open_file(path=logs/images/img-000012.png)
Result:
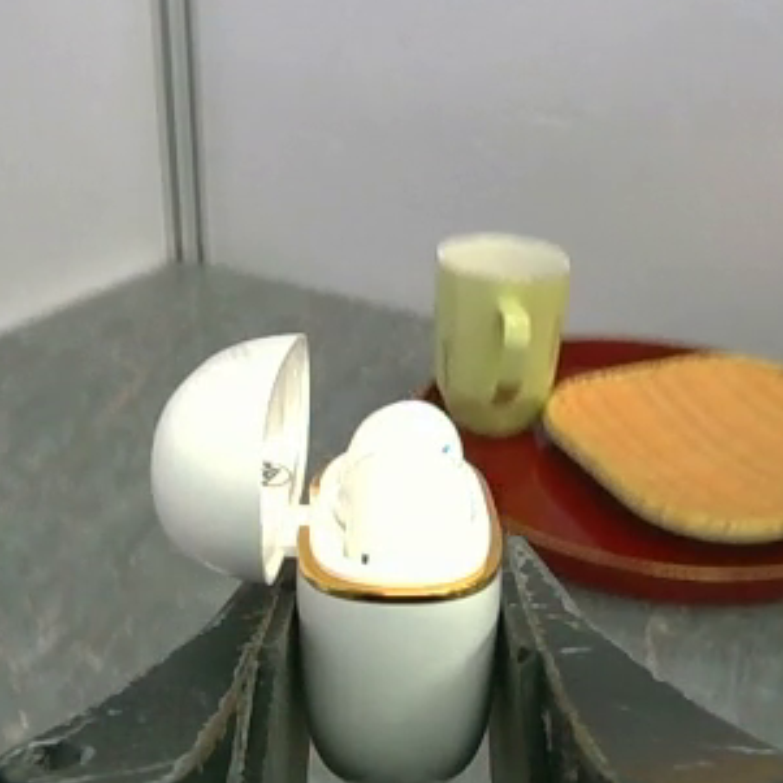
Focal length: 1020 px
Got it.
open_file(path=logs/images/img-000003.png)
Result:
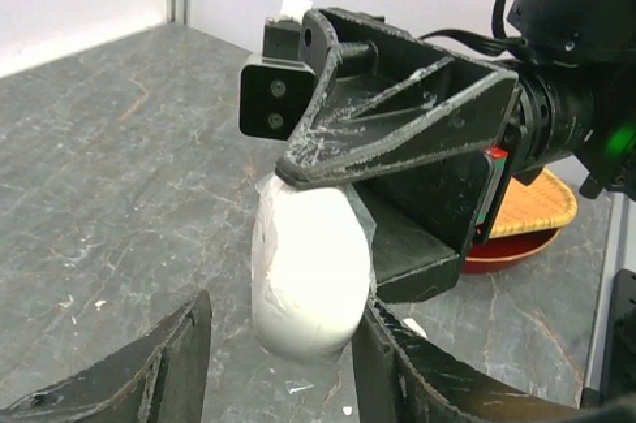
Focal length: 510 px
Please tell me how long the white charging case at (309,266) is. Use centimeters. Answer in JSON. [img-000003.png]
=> {"value_cm": 4.2}
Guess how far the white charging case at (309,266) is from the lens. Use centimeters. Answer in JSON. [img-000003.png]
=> {"value_cm": 11.4}
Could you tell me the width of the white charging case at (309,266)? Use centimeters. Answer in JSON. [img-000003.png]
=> {"value_cm": 2.9}
